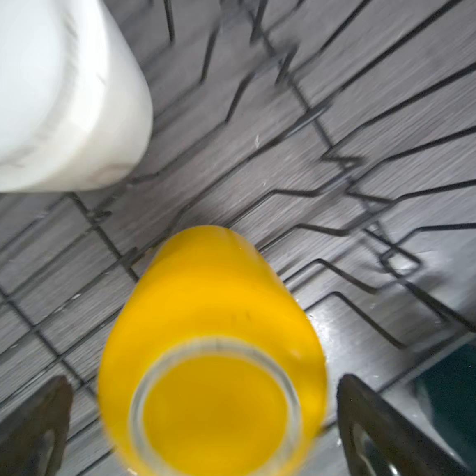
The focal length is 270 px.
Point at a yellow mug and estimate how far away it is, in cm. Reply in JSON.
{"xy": [211, 375], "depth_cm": 7.4}
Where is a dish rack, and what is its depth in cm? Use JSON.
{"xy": [354, 170], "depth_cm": 19.0}
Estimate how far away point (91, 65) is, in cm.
8.5
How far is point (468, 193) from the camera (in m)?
0.196
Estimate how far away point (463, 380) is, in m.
0.187
